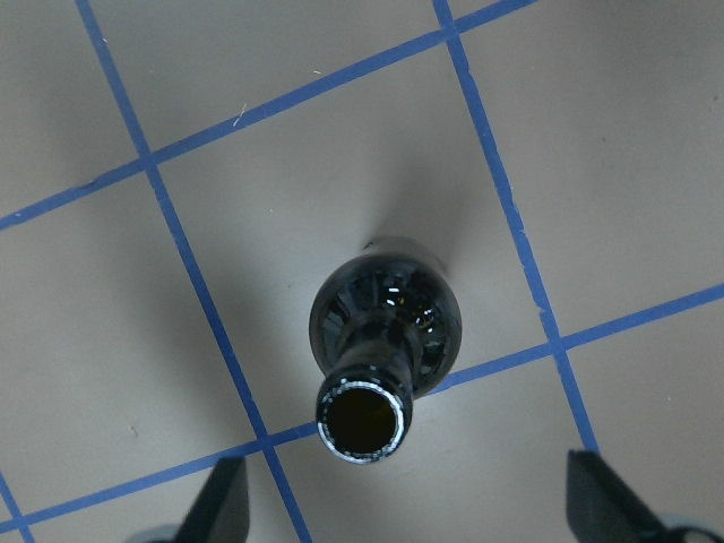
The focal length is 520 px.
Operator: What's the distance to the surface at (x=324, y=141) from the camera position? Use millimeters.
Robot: Close to 381 mm.
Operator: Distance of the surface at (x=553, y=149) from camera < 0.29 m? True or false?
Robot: false
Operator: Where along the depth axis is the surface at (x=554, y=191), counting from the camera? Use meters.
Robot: Maybe 0.371 m.
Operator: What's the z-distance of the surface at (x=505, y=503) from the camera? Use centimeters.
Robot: Depth: 41.0 cm.
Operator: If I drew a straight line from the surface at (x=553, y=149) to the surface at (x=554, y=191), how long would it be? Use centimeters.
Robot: Straight line: 2.9 cm.
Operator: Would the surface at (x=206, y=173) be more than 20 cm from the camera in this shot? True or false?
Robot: true
